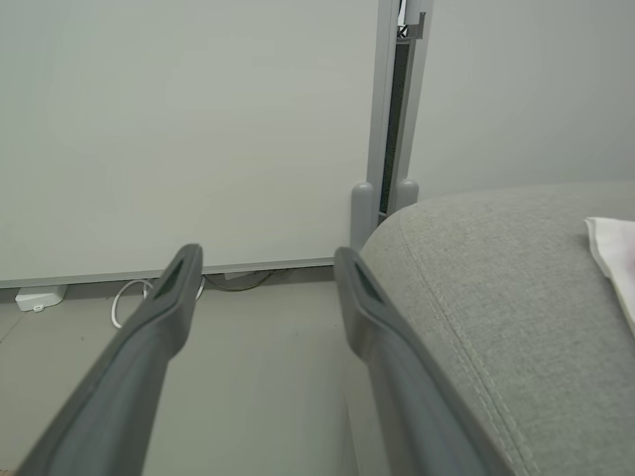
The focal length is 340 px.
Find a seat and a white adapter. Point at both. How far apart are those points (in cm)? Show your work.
Seat: at (487, 295), depth ≈ 20.8 cm
White adapter: at (36, 297), depth ≈ 74.8 cm
Gap in the image plane ≈ 67.2 cm
Depth gap = 74.8 − 20.8 = 54.0 cm
Straight-line distance = √(gap in the image plane² + depth gap²) = √(67.2² + 54.0²) = 86.2 cm
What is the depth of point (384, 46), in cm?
49.8
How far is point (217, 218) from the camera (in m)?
0.65
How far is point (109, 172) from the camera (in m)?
0.60
